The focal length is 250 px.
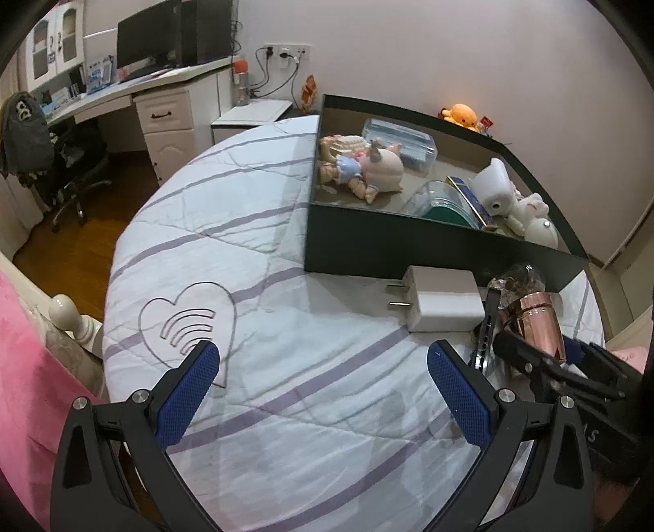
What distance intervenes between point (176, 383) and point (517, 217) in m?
0.313

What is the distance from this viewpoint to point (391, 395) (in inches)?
4.69

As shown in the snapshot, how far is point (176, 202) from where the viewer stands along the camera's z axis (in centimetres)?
18.9

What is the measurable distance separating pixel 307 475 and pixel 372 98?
1.451m

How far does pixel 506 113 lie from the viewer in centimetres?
94.1

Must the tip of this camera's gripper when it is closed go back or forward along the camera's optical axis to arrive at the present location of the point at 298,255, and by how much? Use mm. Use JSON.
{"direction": "forward", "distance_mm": 40}

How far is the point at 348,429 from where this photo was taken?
0.107 metres

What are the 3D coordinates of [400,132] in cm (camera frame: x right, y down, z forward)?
(9.5, -16.4, 25.9)

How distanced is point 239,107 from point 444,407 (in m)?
1.408

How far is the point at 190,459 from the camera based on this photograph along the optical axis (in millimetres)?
86

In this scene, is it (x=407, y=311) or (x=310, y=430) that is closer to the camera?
(x=310, y=430)

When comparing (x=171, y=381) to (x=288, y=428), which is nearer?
(x=171, y=381)

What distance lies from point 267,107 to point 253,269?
1.253 m

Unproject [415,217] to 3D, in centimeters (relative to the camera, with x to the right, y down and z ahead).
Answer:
(5.0, -2.7, 12.5)

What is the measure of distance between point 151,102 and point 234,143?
0.913 metres

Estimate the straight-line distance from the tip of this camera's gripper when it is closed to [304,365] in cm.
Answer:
1.8

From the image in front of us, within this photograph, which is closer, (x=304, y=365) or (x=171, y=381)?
(x=171, y=381)

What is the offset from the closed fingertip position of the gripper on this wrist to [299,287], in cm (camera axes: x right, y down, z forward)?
(-1.3, -2.4, 2.4)

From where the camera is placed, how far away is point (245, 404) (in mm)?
109

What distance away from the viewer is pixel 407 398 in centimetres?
11.9

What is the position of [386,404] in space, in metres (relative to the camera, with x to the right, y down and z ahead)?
(0.035, 0.071, 0.116)

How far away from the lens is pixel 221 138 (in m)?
1.003

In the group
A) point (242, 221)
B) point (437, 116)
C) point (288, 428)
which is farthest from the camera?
point (437, 116)

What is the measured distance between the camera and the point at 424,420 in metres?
0.111

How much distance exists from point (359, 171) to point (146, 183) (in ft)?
5.455

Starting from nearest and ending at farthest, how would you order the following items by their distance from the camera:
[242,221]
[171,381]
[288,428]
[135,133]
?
[171,381] < [288,428] < [242,221] < [135,133]

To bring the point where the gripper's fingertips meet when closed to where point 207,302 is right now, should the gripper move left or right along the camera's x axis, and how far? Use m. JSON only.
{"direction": "left", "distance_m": 0.068}
